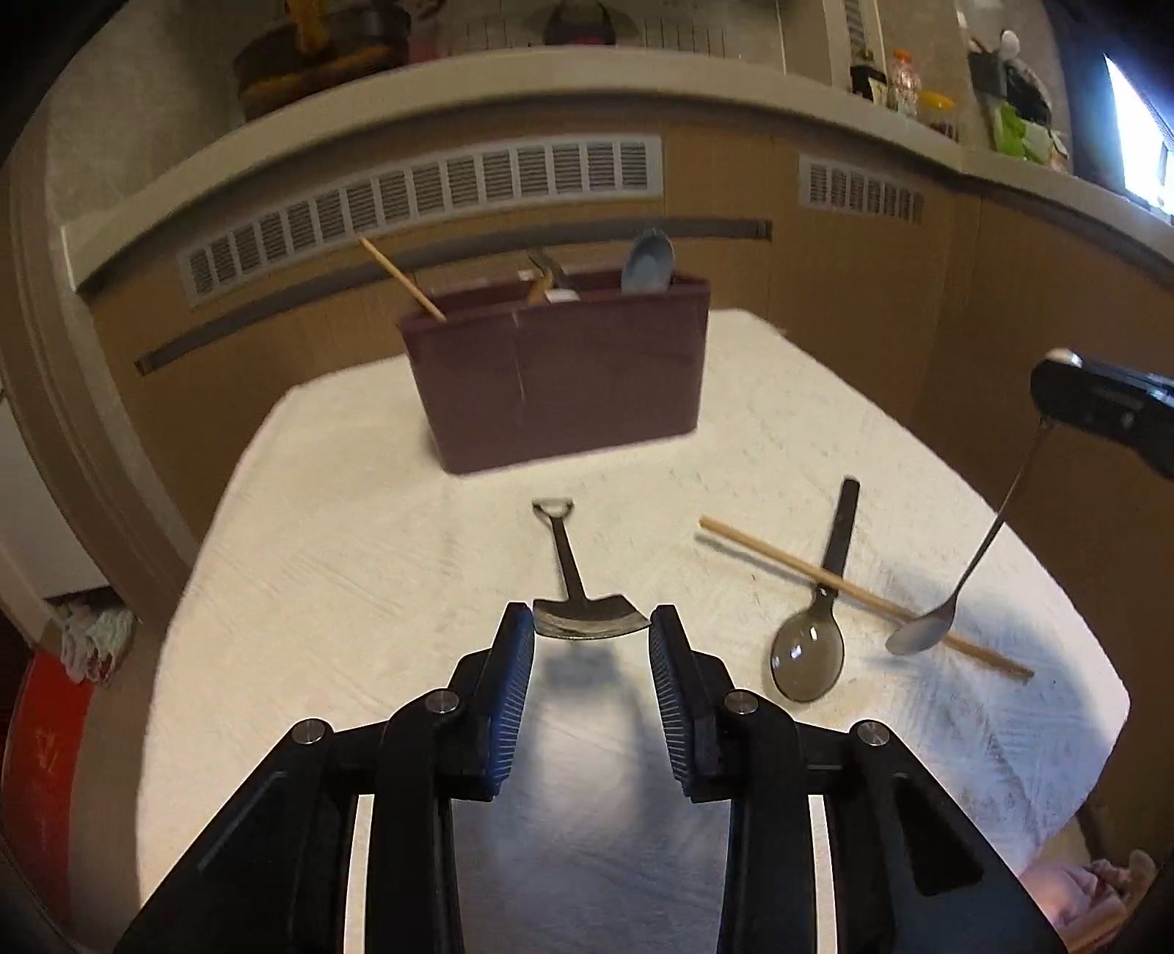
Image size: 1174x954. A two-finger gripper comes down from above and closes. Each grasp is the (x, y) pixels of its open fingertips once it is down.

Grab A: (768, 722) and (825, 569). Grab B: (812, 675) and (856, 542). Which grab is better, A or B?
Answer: A

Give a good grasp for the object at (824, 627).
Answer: [[755, 595], [778, 531]]

